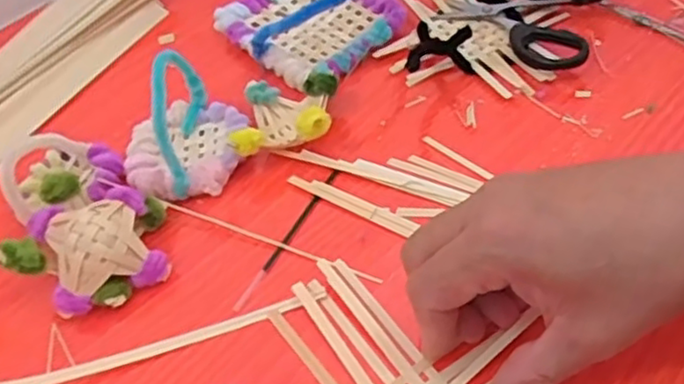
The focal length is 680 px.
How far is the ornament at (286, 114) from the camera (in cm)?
37.8
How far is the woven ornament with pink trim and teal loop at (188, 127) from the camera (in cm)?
36.1
